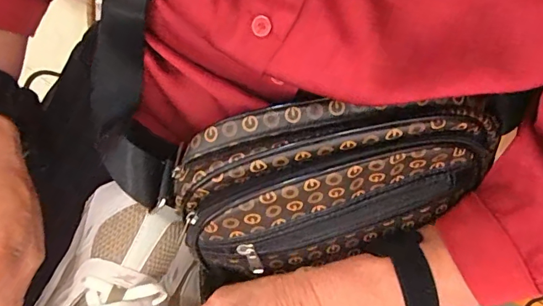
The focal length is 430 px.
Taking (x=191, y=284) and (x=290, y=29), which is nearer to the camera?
(x=290, y=29)

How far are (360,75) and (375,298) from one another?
0.146 m

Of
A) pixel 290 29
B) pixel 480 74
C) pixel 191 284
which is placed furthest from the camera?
pixel 191 284

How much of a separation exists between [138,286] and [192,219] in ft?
0.287

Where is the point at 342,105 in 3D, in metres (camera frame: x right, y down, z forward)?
(0.046, -0.030, 0.275)

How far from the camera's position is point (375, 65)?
0.735ft

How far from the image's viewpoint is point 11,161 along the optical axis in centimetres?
30.6

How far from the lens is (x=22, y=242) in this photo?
11.54 inches

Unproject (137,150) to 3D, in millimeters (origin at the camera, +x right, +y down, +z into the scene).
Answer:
(-92, -2, 302)

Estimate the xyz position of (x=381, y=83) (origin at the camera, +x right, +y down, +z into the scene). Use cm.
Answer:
(5.8, -3.6, 22.5)

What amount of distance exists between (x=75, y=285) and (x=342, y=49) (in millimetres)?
257

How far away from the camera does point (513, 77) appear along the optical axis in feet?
0.701

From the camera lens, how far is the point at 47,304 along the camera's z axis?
0.331m

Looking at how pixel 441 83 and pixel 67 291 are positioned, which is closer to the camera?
pixel 441 83

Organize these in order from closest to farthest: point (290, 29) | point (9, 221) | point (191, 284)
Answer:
point (290, 29) < point (9, 221) < point (191, 284)

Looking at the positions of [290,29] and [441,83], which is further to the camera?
[290,29]

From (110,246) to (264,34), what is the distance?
0.664 feet

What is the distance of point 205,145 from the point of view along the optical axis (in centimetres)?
29.3

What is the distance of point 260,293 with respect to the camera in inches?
11.48

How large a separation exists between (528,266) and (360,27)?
18.0 cm

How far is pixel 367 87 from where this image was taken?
0.228 meters

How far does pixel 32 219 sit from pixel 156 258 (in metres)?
0.093

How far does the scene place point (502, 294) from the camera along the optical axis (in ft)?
0.898
